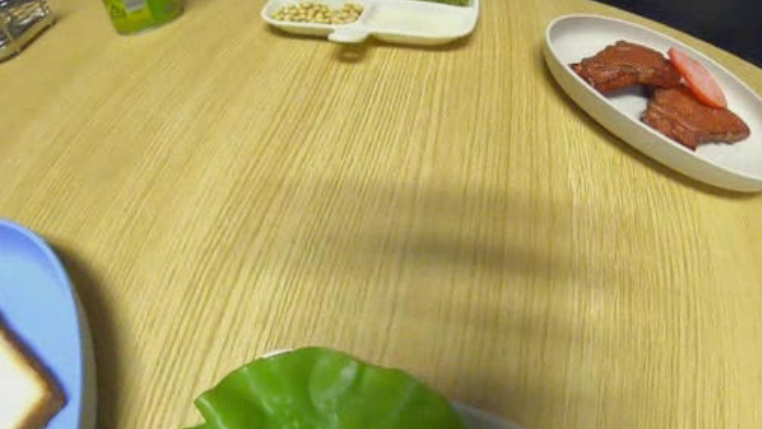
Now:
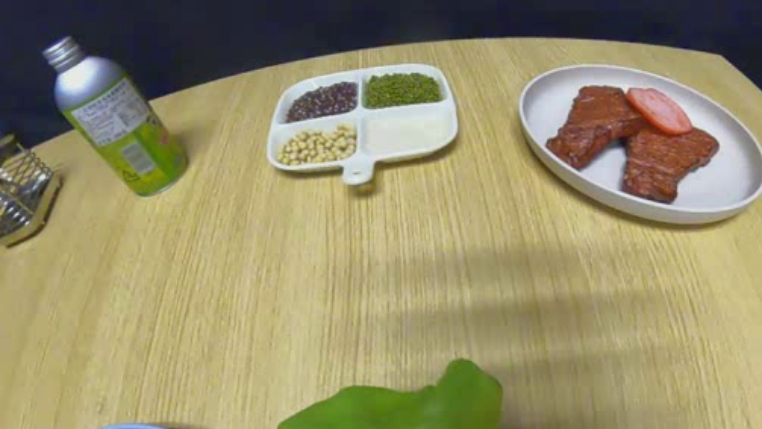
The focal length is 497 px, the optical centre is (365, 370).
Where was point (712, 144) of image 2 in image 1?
[743, 129]
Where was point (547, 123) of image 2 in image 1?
[573, 52]
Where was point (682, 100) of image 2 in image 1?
[723, 83]
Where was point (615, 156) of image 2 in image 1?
[635, 102]
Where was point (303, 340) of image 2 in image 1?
[218, 176]
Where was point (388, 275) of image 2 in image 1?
[342, 130]
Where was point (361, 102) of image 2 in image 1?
out of view
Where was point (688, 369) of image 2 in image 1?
[663, 319]
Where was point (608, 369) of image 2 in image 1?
[573, 290]
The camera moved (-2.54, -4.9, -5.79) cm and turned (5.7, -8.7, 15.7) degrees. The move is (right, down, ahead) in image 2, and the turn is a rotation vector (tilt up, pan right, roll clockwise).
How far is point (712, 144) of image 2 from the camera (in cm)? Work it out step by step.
In image 1: (743, 129)
Lens distortion: too large to triangulate
Estimated depth: about 27.8 cm
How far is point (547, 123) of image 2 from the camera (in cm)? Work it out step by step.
In image 1: (573, 52)
Lens distortion: too large to triangulate
Estimated depth: about 32.4 cm
